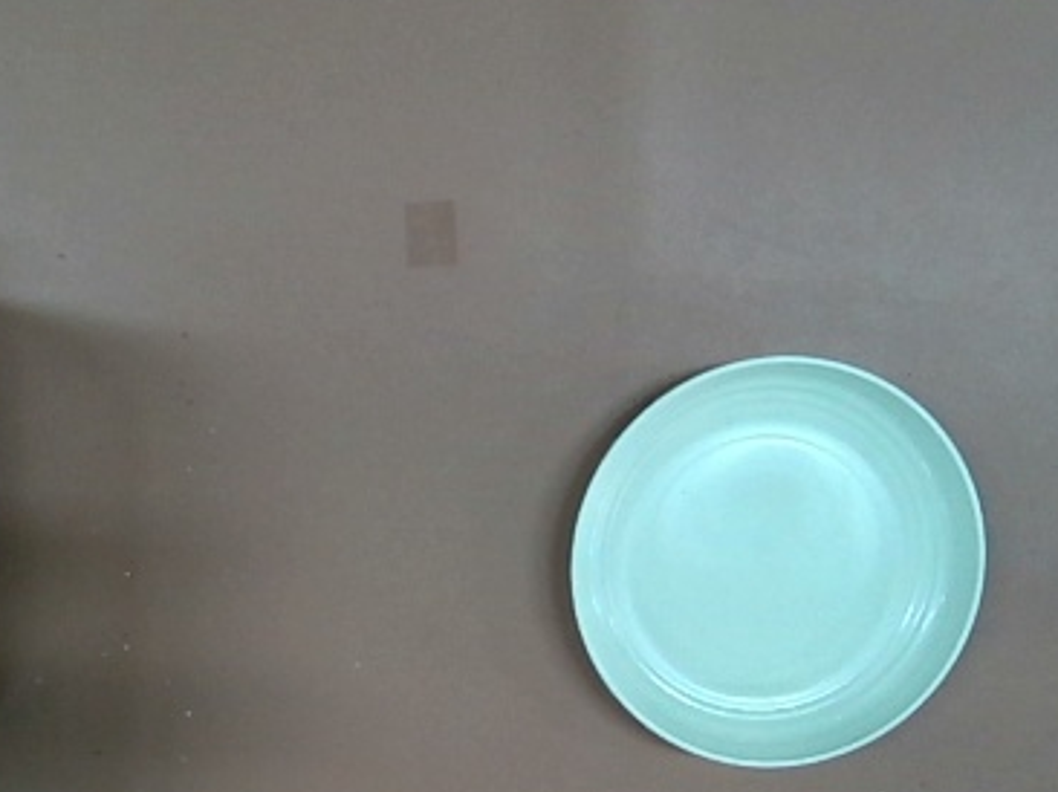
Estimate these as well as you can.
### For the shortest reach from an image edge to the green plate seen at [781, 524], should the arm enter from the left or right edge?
Right.

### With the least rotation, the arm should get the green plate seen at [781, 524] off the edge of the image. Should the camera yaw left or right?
Left.

